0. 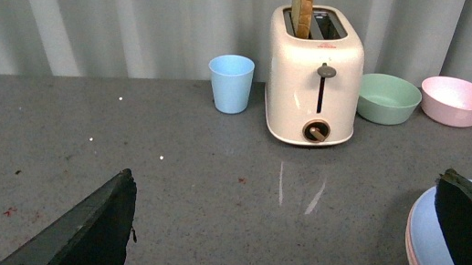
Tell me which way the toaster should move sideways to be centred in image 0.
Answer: left
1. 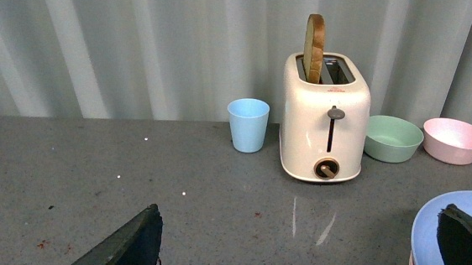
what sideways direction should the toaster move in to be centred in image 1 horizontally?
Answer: left
